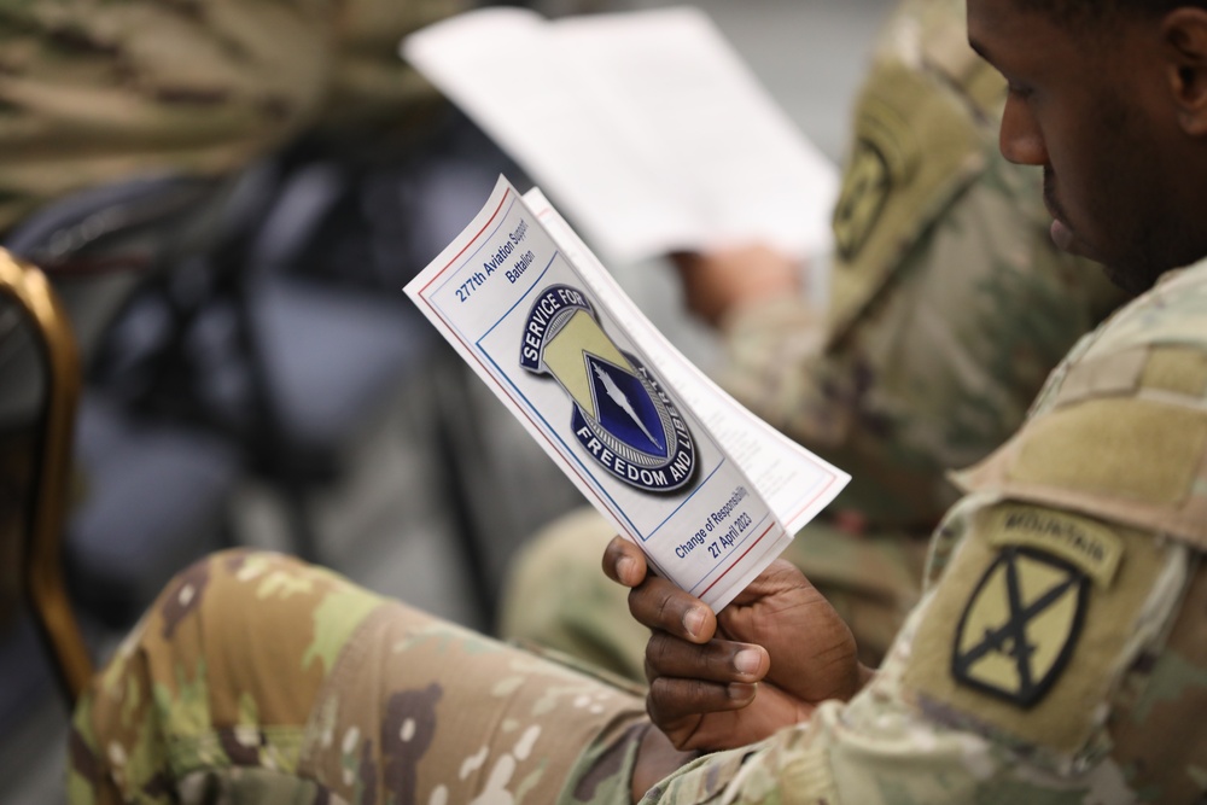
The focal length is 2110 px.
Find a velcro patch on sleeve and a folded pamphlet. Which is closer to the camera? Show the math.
Velcro patch on sleeve: pixel (1032, 626), depth ~ 82.6 cm
Folded pamphlet: pixel (619, 398), depth ~ 95.9 cm
Depths: 82.6 < 95.9
Closer to the camera: velcro patch on sleeve
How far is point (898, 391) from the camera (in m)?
1.393
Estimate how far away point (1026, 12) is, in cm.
88.7
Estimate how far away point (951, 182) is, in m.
1.319
